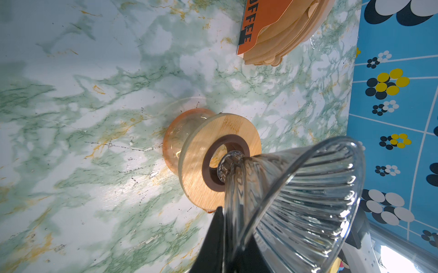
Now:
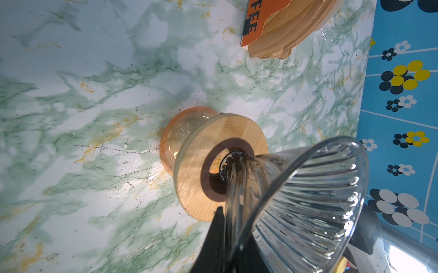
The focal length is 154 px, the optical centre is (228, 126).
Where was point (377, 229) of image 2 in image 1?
[365, 225]
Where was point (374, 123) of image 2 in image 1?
[362, 126]
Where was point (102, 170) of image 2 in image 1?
[109, 165]
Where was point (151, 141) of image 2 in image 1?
[155, 139]
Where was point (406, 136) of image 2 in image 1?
[390, 138]
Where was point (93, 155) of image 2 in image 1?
[102, 151]
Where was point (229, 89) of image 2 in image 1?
[226, 92]
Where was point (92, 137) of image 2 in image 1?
[101, 134]
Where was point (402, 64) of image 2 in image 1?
[385, 72]
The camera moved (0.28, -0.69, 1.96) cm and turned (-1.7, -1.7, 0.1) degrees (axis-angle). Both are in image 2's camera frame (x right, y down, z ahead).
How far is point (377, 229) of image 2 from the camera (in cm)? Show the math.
Same point in image 1: (365, 225)
Lens distortion: small, but non-square pixels can throw off triangulation
Depth by eye ≈ 33.1 cm
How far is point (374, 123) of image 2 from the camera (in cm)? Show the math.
Same point in image 1: (362, 126)
Lens distortion: small
With the camera's turn undone = (362, 126) rotated by (1.7, 1.7, -0.1) degrees = (370, 121)
Disparity in x = 370 − 374 = -4 px, too small to triangulate
Depth by eye ≈ 53.1 cm
